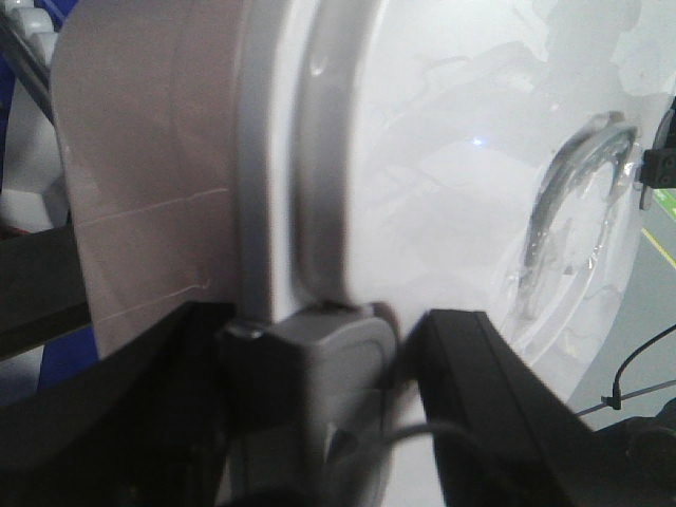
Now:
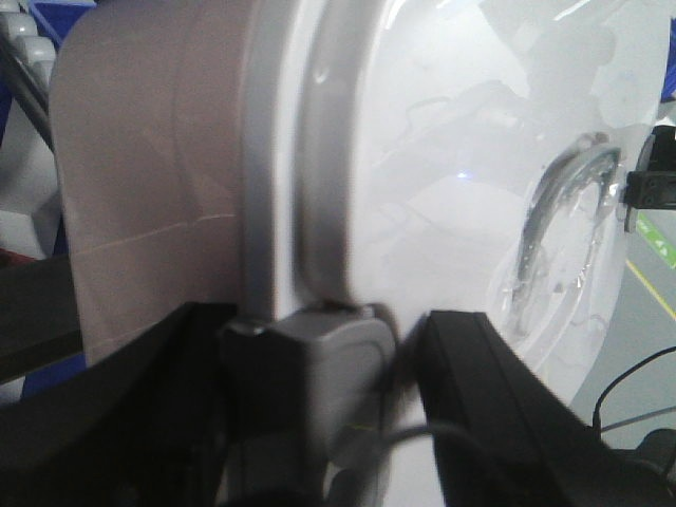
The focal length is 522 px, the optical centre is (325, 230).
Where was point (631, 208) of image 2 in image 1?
[646, 187]
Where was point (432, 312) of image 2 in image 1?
[432, 311]
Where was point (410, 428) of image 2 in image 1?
[410, 426]
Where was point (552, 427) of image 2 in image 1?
on the gripper
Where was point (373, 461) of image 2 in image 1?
[373, 458]
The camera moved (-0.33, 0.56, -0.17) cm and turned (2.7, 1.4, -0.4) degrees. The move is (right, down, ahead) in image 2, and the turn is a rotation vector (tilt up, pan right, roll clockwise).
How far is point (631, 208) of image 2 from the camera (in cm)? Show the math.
Same point in image 1: (646, 187)
Lens distortion: small
Without the rotation = (646, 187) rotated by (-2.7, -1.4, 0.4) degrees = (628, 214)
Disparity in y = 214 − 208 = 6 px, too small to triangulate
Depth by eye ≈ 26.7 cm
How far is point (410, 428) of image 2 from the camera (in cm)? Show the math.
Same point in image 1: (410, 426)
Lens distortion: small
Without the rotation = (410, 426) rotated by (-2.7, -1.4, 0.4) degrees = (397, 454)
Disparity in y = 454 − 428 = 26 px
Pixels from centre = 454 − 230 = 224 px
Depth = (focal length × move down − pixels from centre × move ahead) ÷ disparity = (522 × 0.56 − 224 × (-0.17)) ÷ 26 = (292.32 − (-38.08)) ÷ 26 = 330.4 ÷ 26 = 12.7 cm
